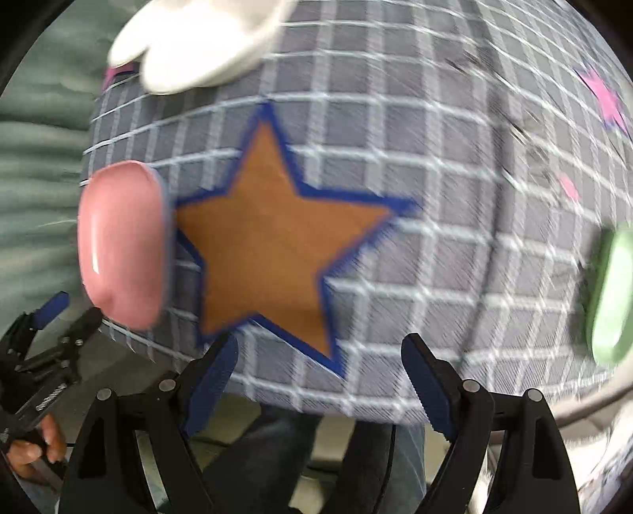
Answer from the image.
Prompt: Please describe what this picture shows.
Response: The picture shows a table covered with a grey and white checked cloth, holding a brown star with a blue border, a pink dish, a green dish and a white object, with black gripper jaws in the foreground.

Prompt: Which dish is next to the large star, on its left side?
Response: The pink dish is next to the star, on its left side.

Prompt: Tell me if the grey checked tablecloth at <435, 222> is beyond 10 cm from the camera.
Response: Yes

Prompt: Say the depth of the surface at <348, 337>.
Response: 22.7 cm

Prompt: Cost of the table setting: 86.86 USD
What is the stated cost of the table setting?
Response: The stated cost of the table setting is 86.86 USD.

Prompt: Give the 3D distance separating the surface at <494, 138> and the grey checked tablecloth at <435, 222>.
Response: 11.2 cm

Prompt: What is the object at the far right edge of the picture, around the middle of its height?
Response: A green dish

